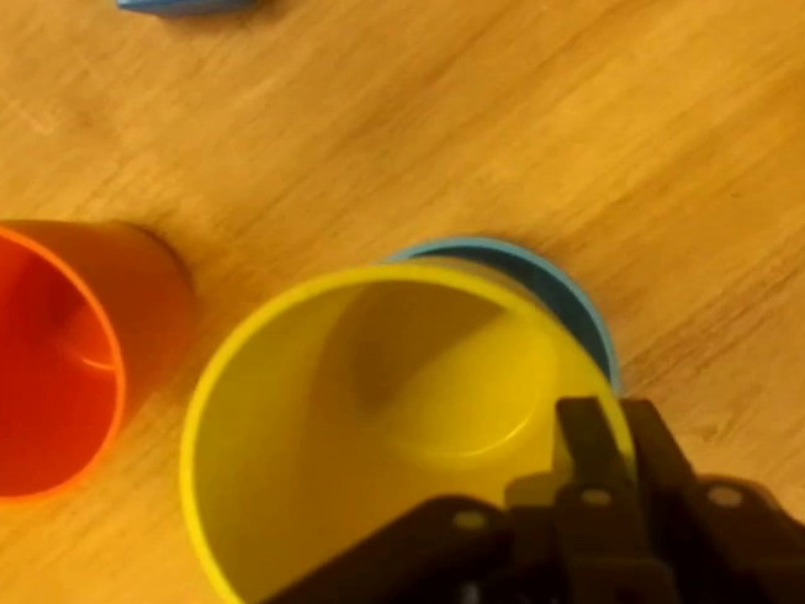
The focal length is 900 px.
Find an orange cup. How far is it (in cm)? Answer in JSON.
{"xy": [17, 334], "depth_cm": 31.0}
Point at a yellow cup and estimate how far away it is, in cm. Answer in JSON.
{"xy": [372, 404], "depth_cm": 23.1}
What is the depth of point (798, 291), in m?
0.296
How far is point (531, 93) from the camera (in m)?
0.287
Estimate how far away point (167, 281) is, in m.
0.291
